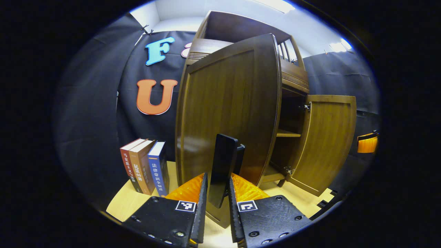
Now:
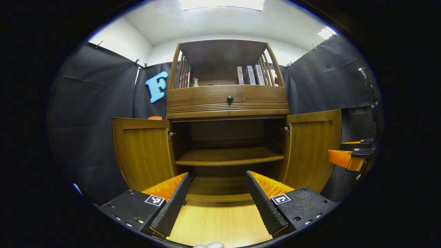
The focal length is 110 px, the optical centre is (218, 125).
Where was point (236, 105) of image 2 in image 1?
hidden
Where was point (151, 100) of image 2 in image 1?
[147, 63]
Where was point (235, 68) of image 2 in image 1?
hidden
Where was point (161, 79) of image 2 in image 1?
[165, 43]
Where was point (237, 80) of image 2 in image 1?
hidden
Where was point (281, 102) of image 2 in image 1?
[303, 82]
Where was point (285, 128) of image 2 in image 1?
[305, 106]
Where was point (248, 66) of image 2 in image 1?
hidden
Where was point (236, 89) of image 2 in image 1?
hidden
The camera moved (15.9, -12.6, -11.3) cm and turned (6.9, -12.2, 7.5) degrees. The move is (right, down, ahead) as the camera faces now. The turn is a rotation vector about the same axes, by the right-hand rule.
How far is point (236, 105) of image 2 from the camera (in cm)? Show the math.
In image 1: hidden, so can't triangulate
Estimated depth ≈ 41.2 cm
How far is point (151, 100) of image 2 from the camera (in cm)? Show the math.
In image 1: (147, 63)
Lens distortion: too large to triangulate
Estimated depth ≈ 85.1 cm
